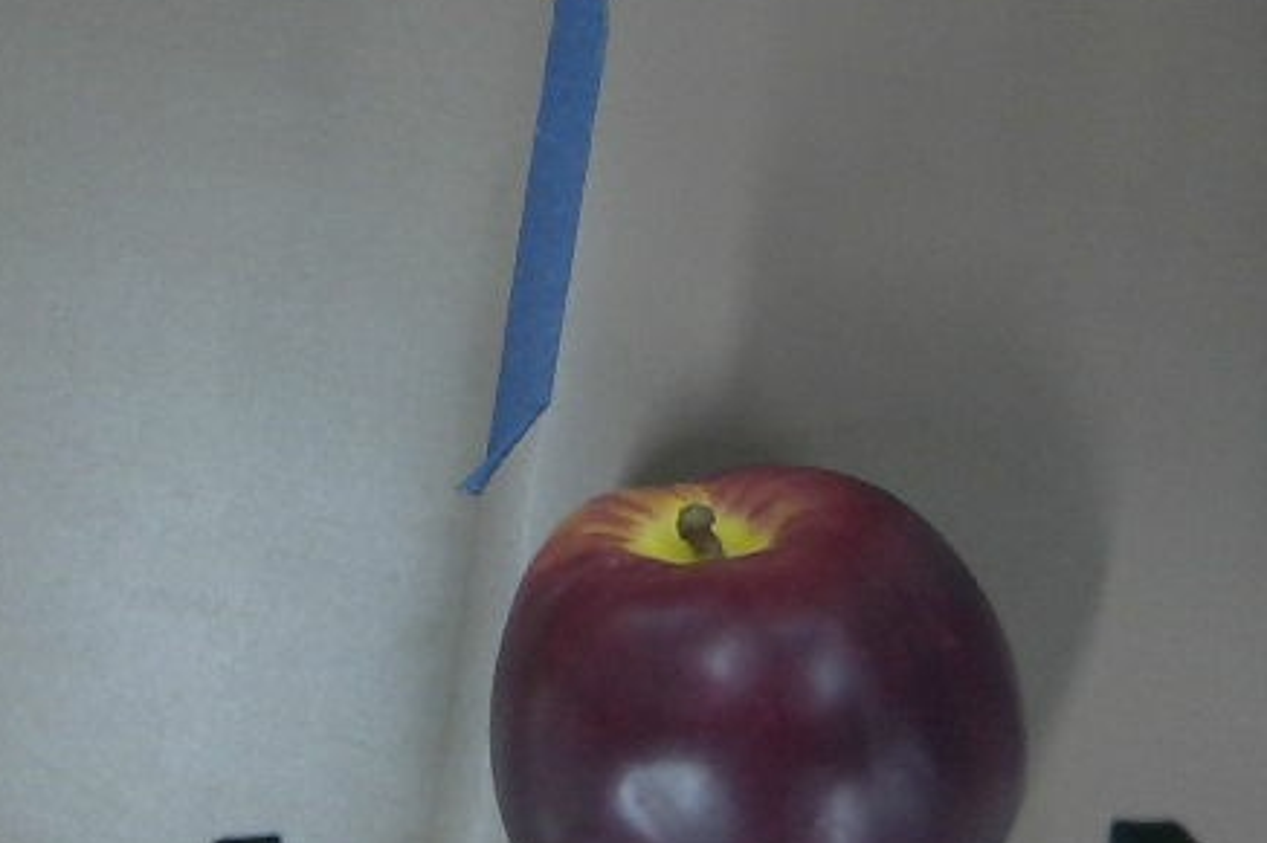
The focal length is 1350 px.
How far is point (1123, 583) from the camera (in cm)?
23.6
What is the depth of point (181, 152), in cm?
24.0
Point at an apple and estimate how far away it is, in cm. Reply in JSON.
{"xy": [755, 751], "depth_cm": 18.6}
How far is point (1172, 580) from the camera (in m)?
0.235
